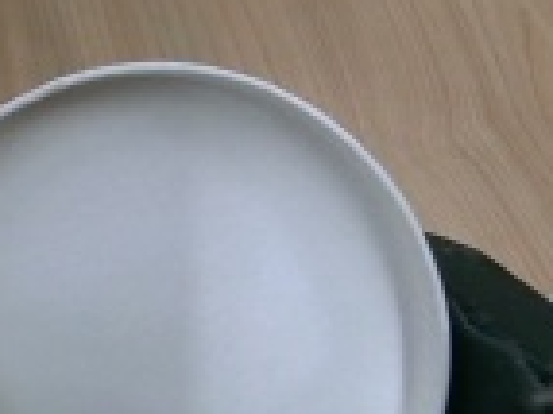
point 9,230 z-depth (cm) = 8.0
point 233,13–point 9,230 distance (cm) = 28.1
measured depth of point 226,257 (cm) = 8.5
